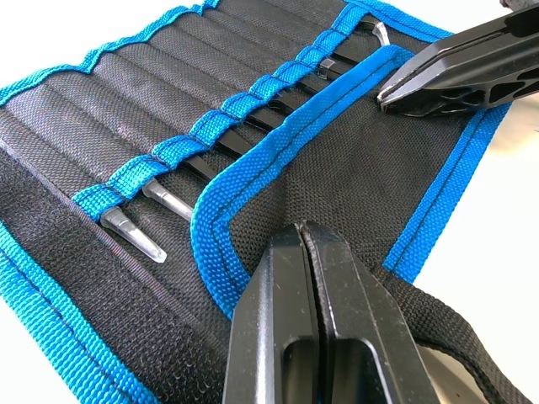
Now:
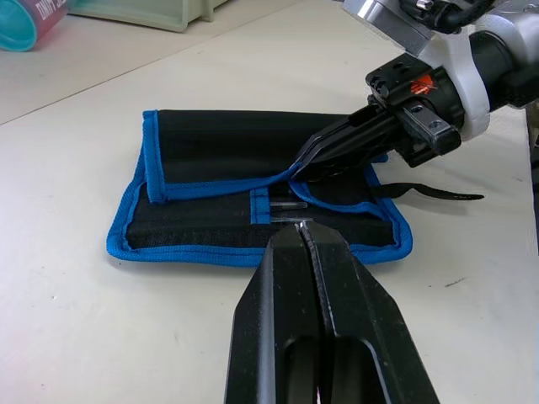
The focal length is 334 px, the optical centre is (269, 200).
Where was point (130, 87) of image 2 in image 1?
out of view
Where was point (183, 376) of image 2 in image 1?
out of view
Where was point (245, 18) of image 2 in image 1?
out of view
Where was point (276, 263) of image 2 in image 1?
on the gripper
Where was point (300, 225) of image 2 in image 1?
on the gripper
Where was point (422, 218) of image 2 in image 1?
out of view
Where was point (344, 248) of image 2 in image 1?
on the gripper
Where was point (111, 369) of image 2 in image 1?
out of view
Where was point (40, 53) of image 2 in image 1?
out of view
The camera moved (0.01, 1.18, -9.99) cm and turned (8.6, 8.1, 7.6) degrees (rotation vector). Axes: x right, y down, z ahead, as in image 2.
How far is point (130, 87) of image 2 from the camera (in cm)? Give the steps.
Same point in image 1: out of view, so can't triangulate
Depth ≈ 32.7 cm
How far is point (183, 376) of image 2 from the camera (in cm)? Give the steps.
Same point in image 1: out of view, so can't triangulate
Depth ≈ 14.0 cm
